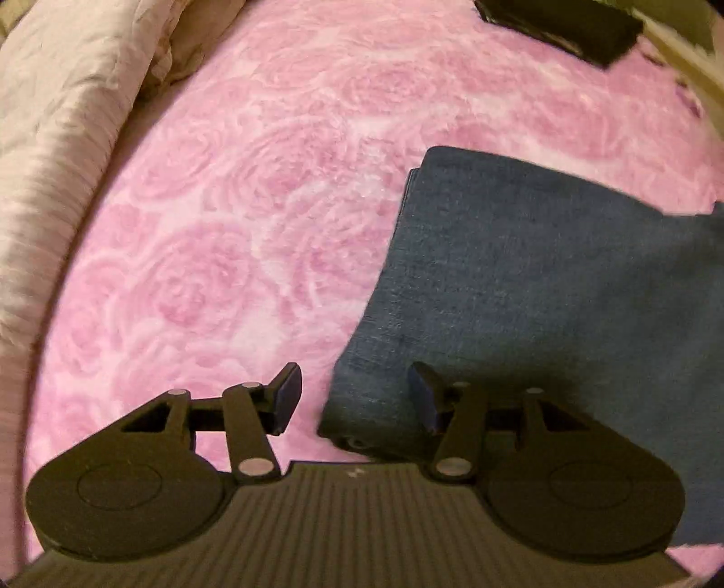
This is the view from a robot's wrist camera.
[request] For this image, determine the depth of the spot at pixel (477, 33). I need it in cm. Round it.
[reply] 34 cm
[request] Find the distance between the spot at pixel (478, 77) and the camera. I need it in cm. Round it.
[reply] 30 cm
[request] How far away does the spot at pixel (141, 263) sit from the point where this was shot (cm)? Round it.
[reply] 27 cm
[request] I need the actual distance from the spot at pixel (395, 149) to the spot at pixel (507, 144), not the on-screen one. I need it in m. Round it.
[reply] 0.10 m
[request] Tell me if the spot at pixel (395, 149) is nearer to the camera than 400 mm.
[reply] Yep
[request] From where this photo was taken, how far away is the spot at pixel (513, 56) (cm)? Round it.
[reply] 31 cm
